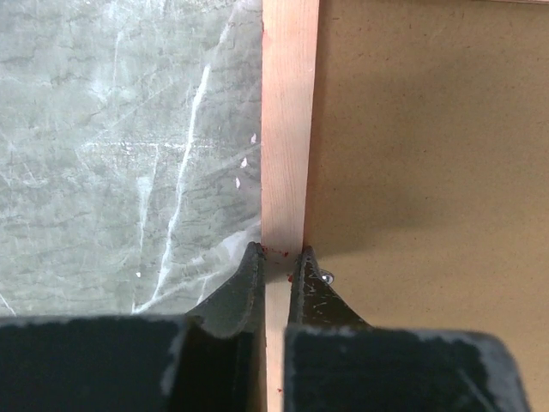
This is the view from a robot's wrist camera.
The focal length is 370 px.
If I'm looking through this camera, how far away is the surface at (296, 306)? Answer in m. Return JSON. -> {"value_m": 0.086}
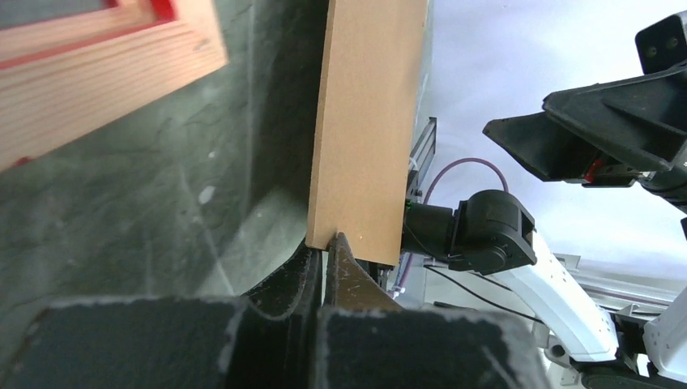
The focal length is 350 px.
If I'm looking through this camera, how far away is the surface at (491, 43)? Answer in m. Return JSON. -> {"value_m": 0.550}
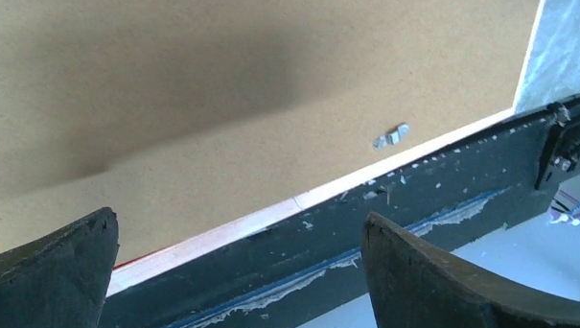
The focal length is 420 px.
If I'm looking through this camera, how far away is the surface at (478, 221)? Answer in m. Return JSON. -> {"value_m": 0.386}
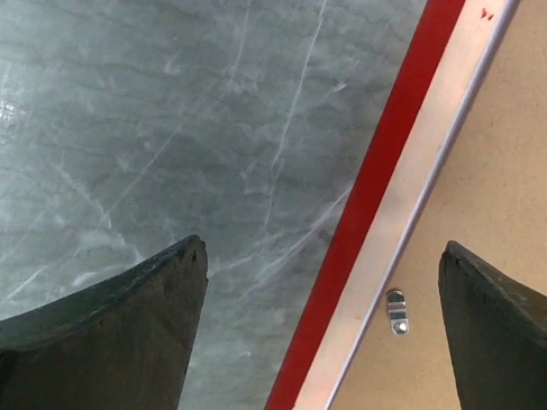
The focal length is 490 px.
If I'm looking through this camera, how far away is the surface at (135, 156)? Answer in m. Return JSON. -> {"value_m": 0.160}
